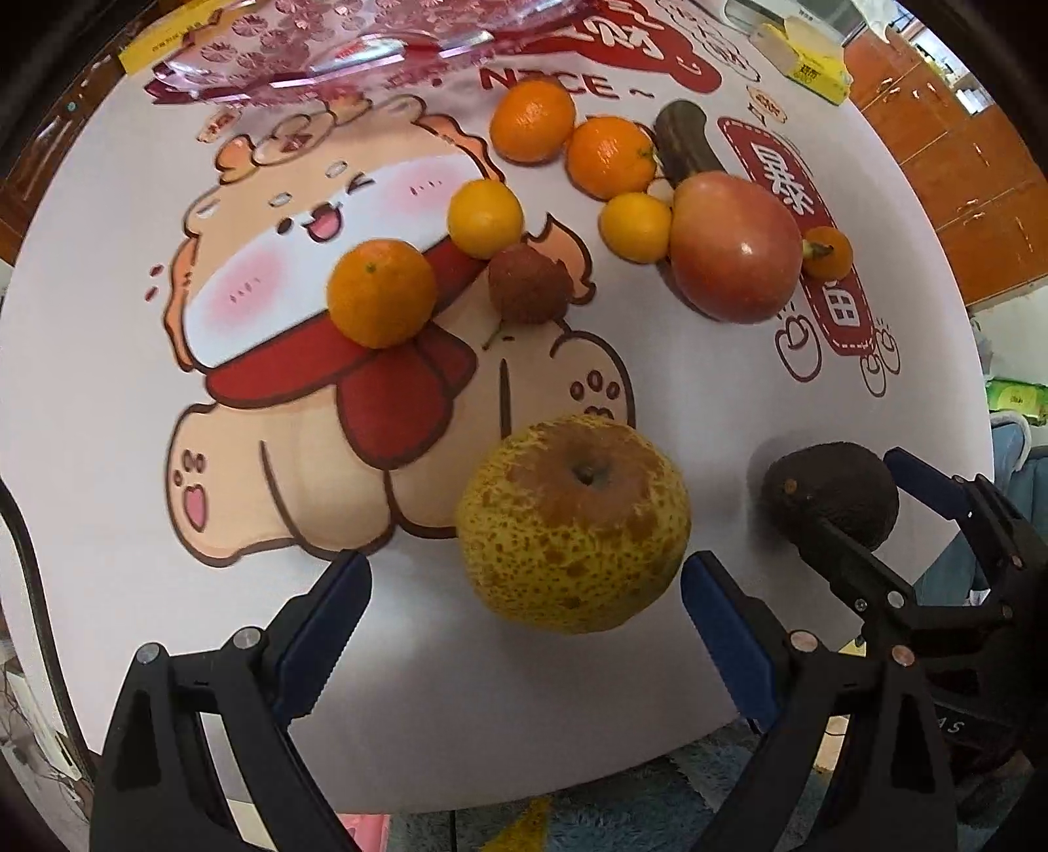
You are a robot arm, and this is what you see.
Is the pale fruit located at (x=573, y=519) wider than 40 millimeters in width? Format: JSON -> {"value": true}
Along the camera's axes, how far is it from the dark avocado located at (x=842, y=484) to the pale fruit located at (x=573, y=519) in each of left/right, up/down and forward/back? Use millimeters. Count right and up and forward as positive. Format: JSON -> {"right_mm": -124, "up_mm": -1, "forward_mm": -35}
